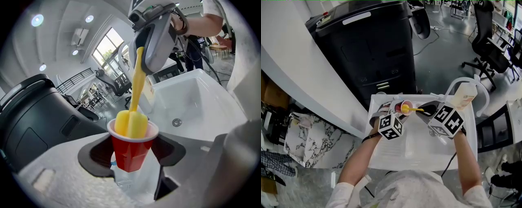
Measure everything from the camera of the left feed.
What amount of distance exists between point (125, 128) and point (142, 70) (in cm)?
6.8

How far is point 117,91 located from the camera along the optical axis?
51.54 inches

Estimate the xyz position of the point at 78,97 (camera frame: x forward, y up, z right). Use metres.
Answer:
(4.445, 0.437, -4.696)

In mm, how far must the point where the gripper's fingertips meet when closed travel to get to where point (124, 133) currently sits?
53

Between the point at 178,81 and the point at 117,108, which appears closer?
the point at 178,81

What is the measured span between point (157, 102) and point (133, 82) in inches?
14.01

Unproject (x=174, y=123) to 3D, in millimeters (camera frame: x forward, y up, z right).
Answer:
(336, -141, 274)

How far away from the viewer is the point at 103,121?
186.9cm

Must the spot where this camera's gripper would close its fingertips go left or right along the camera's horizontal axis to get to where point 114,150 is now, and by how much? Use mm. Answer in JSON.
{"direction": "left", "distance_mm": 39}

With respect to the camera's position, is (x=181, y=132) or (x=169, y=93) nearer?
(x=181, y=132)

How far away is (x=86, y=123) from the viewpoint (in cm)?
31.2

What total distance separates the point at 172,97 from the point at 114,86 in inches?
43.95

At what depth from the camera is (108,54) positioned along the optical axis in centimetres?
412.7

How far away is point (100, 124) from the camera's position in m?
1.892

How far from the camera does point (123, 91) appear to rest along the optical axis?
136.7 cm

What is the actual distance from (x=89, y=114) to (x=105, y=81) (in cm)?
71.5

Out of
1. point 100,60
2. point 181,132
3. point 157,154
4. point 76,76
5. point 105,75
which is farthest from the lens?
point 100,60

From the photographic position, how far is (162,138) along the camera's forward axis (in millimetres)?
71

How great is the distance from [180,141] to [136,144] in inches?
2.10

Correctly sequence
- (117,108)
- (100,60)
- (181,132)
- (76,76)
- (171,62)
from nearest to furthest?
(181,132) → (171,62) → (117,108) → (76,76) → (100,60)

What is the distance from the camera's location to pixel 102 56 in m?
4.245

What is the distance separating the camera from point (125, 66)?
0.241 meters

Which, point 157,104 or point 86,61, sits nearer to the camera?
point 157,104

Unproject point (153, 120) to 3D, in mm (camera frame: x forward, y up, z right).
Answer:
(286, -94, 108)

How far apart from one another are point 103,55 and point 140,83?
20.297ft

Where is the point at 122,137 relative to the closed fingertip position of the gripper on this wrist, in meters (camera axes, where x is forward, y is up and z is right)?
(-0.044, 0.012, -0.019)

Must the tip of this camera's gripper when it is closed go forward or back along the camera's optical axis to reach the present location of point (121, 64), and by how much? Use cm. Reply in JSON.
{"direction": "forward", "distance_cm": 12.3}
